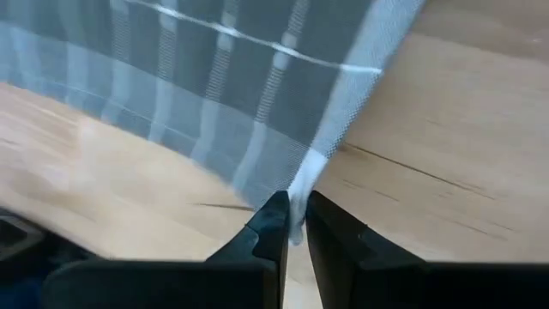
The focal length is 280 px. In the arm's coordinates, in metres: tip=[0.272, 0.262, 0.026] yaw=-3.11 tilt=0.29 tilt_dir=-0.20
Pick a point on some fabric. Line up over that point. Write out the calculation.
Fabric: pixel (235, 80)
Spot straight below the gripper: (311, 176)
Gap right in the picture ≈ -0.040 m
Gap up in the picture ≈ 0.045 m
Picture right, in the arm's axes = (cos(yaw), sin(yaw)) = (cos(-3.11), sin(-3.11)) = (-1.000, -0.032)
Picture up, in the arm's axes = (-sin(yaw), cos(yaw)) = (0.032, -1.000)
Move = gap right × picture right + gap up × picture up = -0.040 × (-1.000, -0.032) + 0.045 × (0.032, -1.000) = (0.041, -0.044) m
New position = tip + move = (0.272, 0.262) + (0.041, -0.044) = (0.313, 0.218) m
Distance to move = √(0.041² + (-0.044)²) = 0.060 m
Lined up before the move (within 0.02 m)? 0.060 ≥ 0.02, so no
